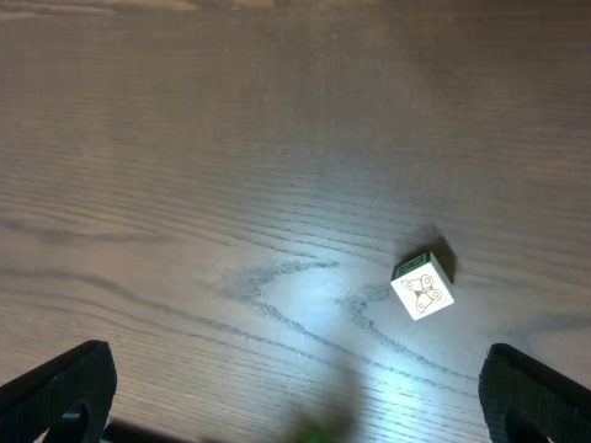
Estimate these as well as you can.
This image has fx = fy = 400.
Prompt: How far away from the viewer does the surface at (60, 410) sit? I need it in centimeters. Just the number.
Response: 7.6

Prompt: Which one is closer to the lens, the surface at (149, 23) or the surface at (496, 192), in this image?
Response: surface at (496, 192)

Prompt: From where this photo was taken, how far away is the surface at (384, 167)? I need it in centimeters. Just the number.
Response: 28.1

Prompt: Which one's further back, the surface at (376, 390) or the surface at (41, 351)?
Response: surface at (41, 351)

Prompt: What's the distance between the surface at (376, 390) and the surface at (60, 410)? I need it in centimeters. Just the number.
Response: 27.9

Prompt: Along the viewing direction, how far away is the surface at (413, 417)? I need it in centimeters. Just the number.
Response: 30.9

